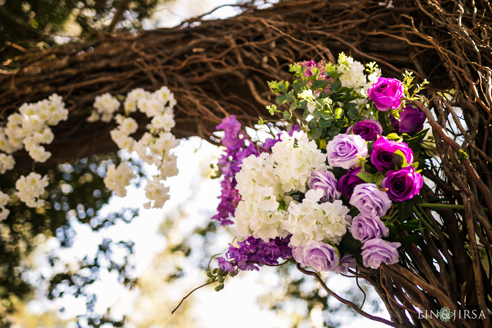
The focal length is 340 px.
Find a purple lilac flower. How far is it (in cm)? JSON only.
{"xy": [259, 252], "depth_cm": 67.0}
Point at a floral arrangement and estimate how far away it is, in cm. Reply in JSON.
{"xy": [325, 173], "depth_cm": 61.8}
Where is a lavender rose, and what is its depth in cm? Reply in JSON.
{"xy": [316, 256], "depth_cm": 55.2}
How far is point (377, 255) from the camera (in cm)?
51.8
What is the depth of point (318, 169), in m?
0.633
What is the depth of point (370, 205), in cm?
53.1
